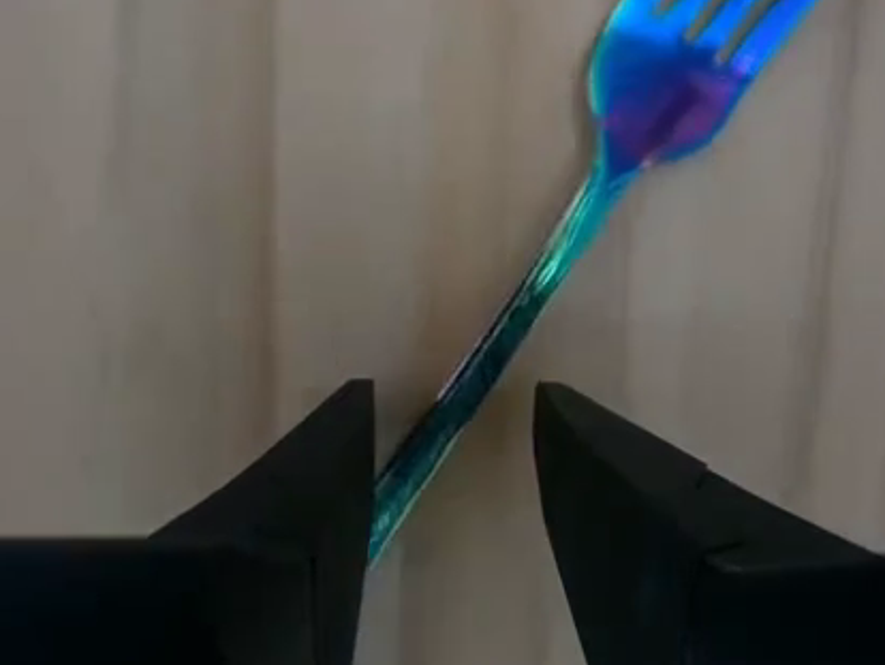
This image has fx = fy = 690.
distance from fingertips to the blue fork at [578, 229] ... 3 centimetres
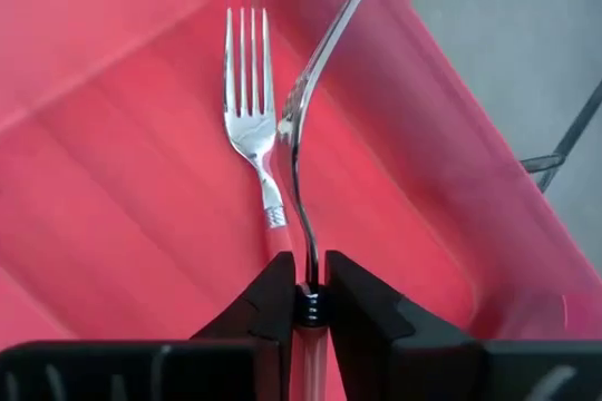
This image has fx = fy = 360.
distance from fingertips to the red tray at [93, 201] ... 10 centimetres
